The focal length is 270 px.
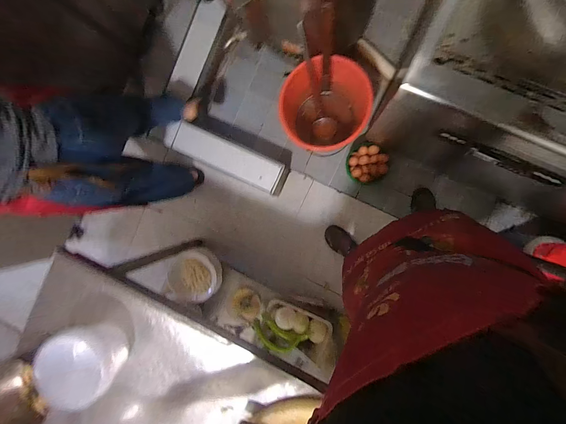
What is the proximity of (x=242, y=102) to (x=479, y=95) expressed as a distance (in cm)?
100.9

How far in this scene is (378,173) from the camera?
4.044ft

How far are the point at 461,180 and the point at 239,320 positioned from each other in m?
1.233

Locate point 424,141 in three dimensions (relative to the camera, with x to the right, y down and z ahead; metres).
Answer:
(0.663, -0.330, 1.271)

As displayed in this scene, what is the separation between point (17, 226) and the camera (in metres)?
0.777

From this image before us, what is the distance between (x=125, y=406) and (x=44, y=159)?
63.7 cm

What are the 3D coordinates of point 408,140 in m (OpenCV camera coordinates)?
(0.593, -0.338, 1.277)

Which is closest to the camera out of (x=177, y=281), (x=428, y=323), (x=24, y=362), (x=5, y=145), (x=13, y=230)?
(x=428, y=323)

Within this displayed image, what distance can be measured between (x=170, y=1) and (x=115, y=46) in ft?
1.293

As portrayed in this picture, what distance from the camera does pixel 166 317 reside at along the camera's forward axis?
666 millimetres

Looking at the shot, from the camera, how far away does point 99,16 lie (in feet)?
3.505

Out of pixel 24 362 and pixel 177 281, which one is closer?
pixel 24 362

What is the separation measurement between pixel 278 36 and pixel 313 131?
1.367ft

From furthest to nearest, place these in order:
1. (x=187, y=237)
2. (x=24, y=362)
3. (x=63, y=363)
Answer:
(x=187, y=237) → (x=24, y=362) → (x=63, y=363)

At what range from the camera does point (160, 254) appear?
42.24 inches

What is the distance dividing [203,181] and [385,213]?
3.111 ft

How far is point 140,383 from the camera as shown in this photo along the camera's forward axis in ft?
2.341

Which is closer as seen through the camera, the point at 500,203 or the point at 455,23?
the point at 455,23

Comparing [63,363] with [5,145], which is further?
[63,363]

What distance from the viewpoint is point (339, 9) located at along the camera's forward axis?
1.249 meters

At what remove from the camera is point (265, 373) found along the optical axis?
2.136ft

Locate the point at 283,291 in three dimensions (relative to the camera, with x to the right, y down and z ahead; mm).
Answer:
(1, 423, 1436)

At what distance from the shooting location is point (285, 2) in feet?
3.356
